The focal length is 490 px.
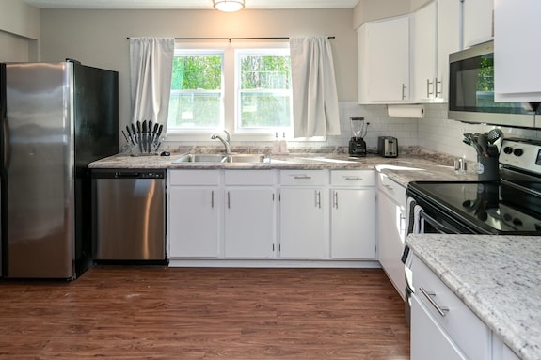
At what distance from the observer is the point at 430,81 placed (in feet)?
11.6

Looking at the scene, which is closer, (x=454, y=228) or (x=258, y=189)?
(x=454, y=228)

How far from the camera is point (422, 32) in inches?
145

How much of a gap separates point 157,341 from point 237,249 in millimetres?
1388

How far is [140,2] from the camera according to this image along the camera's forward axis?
432 cm

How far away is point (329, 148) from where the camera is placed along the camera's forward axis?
471 cm

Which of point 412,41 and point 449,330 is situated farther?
point 412,41

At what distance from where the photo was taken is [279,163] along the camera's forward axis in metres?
4.02

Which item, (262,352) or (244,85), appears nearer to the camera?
(262,352)

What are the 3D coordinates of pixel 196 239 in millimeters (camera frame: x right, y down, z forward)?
(-620, 494, 4042)

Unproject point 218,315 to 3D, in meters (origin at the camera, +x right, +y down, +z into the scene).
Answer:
(-0.33, 0.87, 3.12)

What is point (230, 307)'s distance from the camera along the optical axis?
3245 millimetres

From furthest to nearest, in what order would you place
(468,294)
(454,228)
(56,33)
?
(56,33) > (454,228) > (468,294)

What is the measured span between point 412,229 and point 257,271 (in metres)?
1.67

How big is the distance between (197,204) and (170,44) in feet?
5.31

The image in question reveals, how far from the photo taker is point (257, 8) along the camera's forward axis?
4.58 metres

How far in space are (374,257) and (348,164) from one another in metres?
0.79

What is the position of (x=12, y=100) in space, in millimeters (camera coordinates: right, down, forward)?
(-1886, -585, 3521)

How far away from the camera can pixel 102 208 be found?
156 inches

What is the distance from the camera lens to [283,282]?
375cm

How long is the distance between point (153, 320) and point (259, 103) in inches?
95.8

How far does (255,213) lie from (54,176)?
62.2 inches

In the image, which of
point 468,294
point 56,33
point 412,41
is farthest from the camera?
point 56,33
